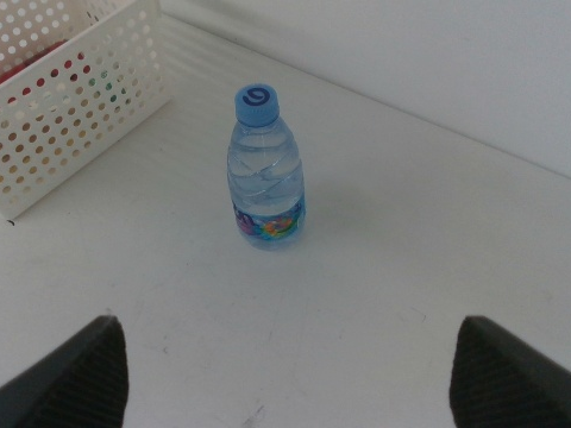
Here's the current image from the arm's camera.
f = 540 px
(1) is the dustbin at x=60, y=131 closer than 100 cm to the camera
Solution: Yes.
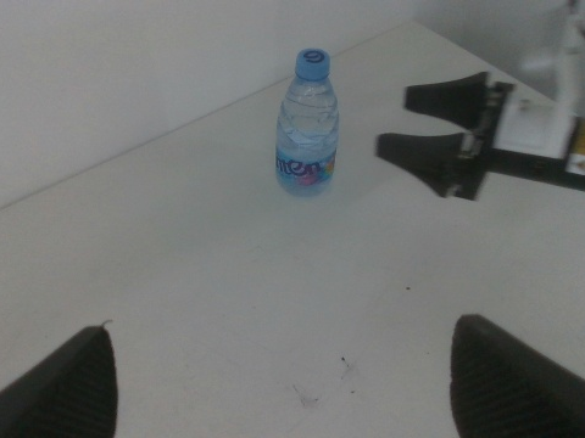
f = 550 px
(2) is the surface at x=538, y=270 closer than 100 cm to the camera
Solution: Yes.
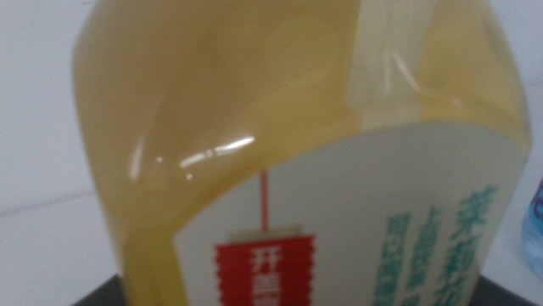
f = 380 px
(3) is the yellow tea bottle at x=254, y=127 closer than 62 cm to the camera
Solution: Yes.
